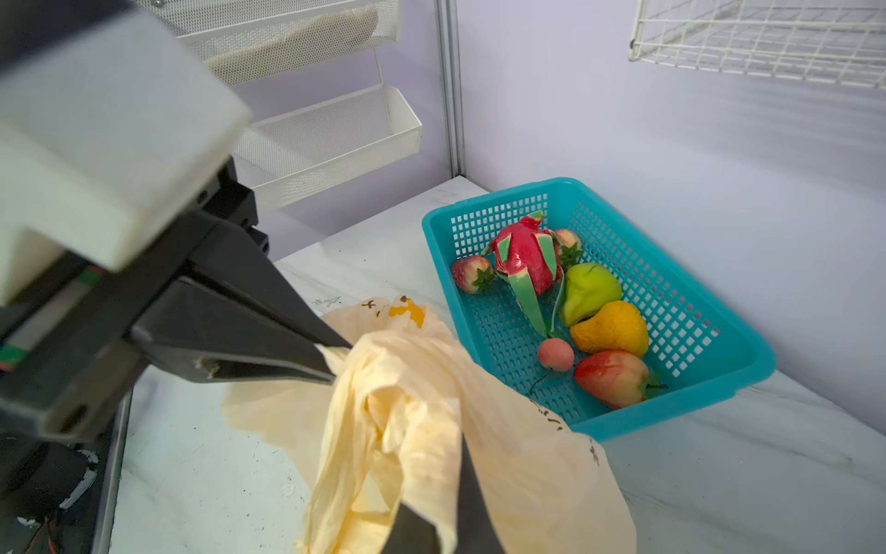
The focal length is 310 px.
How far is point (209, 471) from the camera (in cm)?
36.5
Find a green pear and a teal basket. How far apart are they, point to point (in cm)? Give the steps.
Green pear: pixel (592, 285), depth ≈ 40.2 cm
Teal basket: pixel (709, 356), depth ≈ 31.6 cm
Offset in the image plane ≈ 9.9 cm
Depth offset = 40.2 − 31.6 = 8.6 cm
Straight-line distance = √(offset in the image plane² + depth offset²) = √(9.9² + 8.6²) = 13.1 cm
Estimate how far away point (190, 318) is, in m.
0.100
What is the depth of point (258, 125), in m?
0.527
